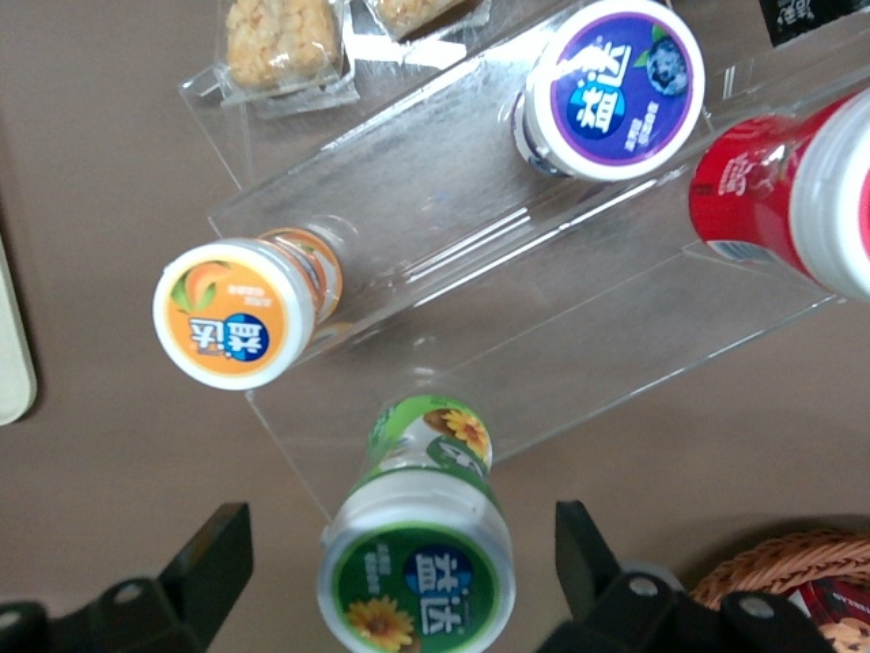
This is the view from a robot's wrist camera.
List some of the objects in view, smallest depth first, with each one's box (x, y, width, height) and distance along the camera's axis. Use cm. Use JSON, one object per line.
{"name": "white plastic object", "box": [790, 90, 80, 212], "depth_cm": 11.6}
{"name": "red labeled bottle", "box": [689, 90, 181, 211], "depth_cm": 12.6}
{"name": "white plastic object", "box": [318, 469, 197, 184], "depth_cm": 13.6}
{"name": "white plastic object", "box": [514, 0, 192, 181], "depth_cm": 16.4}
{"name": "white plastic object", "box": [152, 230, 189, 160], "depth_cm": 18.5}
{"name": "wrapped cookie", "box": [222, 0, 122, 98], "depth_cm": 26.7}
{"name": "brown wicker basket", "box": [691, 531, 179, 78], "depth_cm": 33.2}
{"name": "clear plastic stand", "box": [211, 10, 659, 504], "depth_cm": 33.9}
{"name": "white plastic object", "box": [0, 239, 37, 187], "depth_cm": 37.5}

